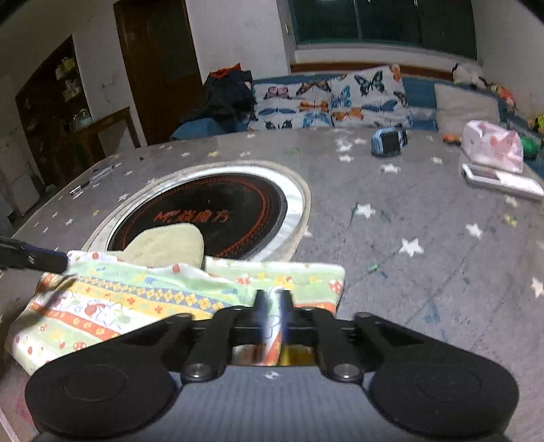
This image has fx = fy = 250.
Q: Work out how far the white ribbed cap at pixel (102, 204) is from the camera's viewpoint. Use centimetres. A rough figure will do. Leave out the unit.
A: Can't see any white ribbed cap
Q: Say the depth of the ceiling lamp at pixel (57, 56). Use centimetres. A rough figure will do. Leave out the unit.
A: Not visible
